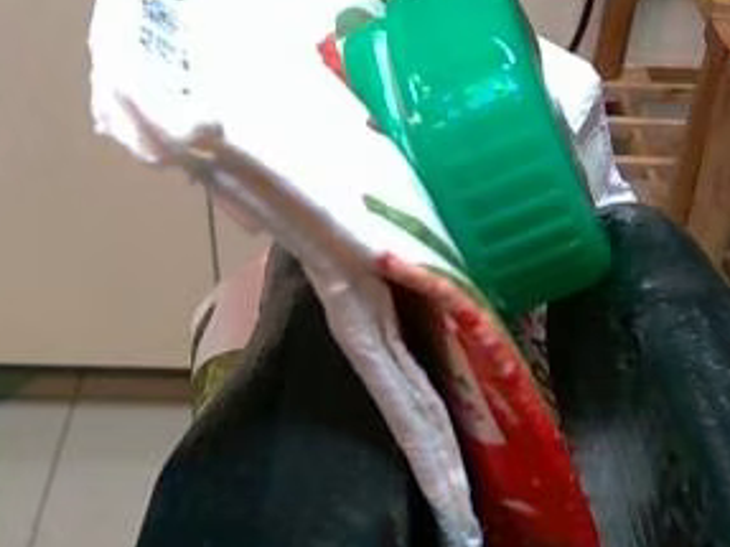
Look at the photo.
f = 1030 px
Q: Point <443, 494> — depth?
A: approximately 6.7 cm
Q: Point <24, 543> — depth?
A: approximately 98.2 cm
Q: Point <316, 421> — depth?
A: approximately 6.2 cm
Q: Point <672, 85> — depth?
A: approximately 73.6 cm
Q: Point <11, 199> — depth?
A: approximately 88.5 cm
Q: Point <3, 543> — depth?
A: approximately 98.2 cm
